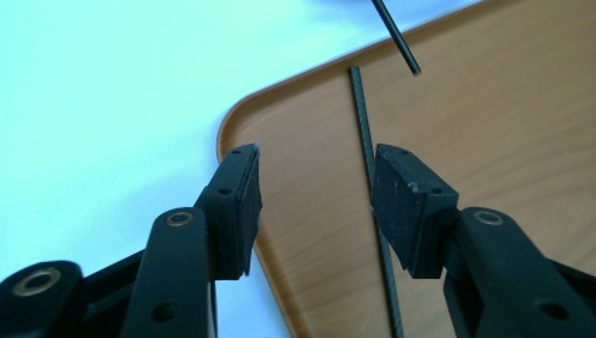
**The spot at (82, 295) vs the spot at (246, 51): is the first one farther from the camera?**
Nope

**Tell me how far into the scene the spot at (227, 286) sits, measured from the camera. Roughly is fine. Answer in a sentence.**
The estimated depth of the spot at (227, 286) from the camera is 17 cm.

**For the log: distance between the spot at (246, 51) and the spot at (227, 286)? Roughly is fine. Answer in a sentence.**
In the real scene, the spot at (246, 51) and the spot at (227, 286) are separated by 15 cm, point to point.

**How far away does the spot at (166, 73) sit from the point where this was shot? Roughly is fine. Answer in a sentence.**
The depth of the spot at (166, 73) is 20 cm.

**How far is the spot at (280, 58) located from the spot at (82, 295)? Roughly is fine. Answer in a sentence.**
The spot at (280, 58) and the spot at (82, 295) are 18 cm apart.

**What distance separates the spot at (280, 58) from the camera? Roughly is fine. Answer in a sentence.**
In camera coordinates, the spot at (280, 58) has a depth of 20 cm.

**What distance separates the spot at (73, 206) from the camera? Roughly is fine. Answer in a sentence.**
The estimated depth of the spot at (73, 206) from the camera is 18 cm.

